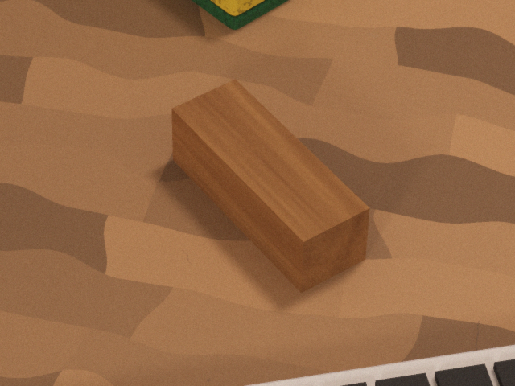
- the block at (269, 185) range from camera: 0.610 metres
- farther object (the point at (337, 211) | the point at (309, 43)): the point at (309, 43)
- depth at the point at (269, 241): 0.614 metres
- range to the point at (315, 195): 0.607 metres
- the point at (197, 182) camera depth: 0.644 metres
- the point at (126, 233) distance from lens: 0.628 metres
- distance camera to the point at (82, 108): 0.672 metres
